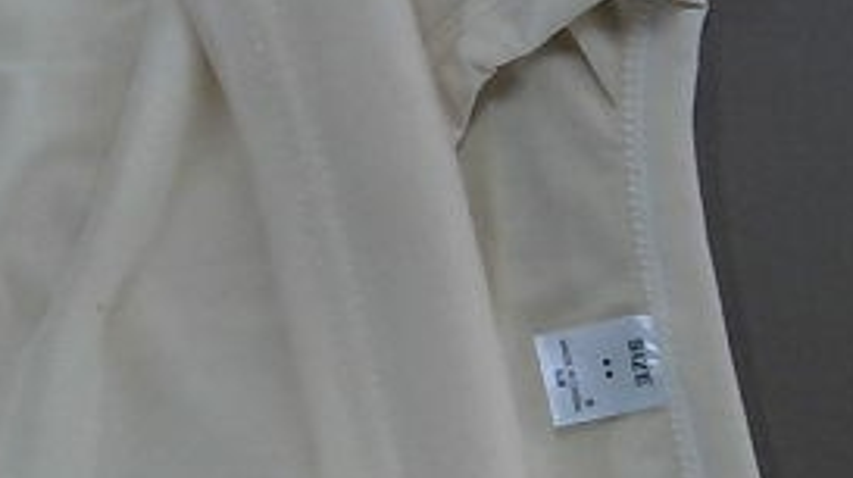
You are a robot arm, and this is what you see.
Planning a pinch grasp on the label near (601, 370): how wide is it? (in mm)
From the image, the width of the label near (601, 370) is estimated at 26 millimeters.

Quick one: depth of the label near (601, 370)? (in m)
Looking through the camera, the label near (601, 370) is about 0.313 meters away.

